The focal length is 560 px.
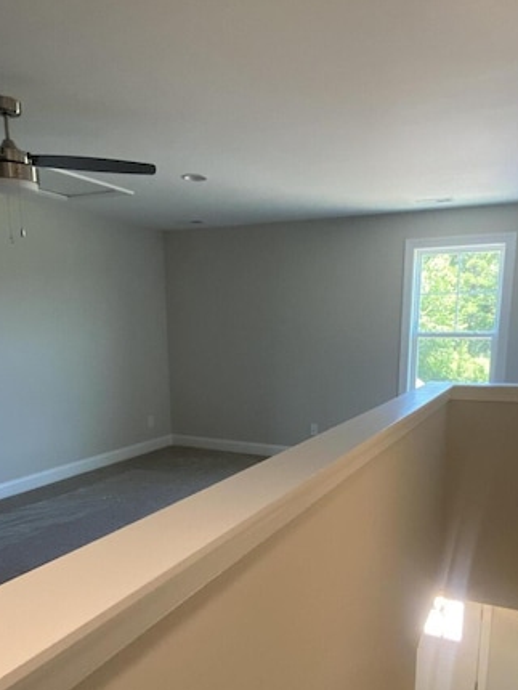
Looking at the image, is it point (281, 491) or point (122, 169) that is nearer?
point (281, 491)

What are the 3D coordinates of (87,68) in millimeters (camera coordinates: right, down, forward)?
(-690, -1094, 2554)

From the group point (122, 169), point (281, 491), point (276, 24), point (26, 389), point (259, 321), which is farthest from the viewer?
point (259, 321)

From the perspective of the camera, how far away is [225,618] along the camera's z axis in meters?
1.11

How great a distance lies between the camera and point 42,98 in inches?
114

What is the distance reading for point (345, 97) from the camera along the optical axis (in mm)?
2760

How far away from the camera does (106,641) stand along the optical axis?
2.55ft

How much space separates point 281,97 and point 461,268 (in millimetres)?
3120

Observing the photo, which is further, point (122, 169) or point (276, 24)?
point (122, 169)

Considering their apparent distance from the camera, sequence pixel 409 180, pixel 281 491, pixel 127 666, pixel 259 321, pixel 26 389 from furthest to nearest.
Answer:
pixel 259 321
pixel 26 389
pixel 409 180
pixel 281 491
pixel 127 666

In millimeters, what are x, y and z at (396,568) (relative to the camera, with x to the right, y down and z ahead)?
(622, 1010, 2359)

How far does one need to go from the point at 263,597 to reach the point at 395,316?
4.55 metres

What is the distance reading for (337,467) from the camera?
155 cm

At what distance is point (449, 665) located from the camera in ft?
16.4

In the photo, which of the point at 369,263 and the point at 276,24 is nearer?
the point at 276,24

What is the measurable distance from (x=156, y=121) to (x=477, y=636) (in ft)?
16.5

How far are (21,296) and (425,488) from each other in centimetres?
385

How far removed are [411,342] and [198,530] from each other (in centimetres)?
471

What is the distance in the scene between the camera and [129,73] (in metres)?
2.59

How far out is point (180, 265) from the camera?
6.67m

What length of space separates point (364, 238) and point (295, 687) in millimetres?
4767

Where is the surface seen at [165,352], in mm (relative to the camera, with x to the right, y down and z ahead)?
(-1071, 147, 6731)

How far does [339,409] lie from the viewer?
19.1 ft
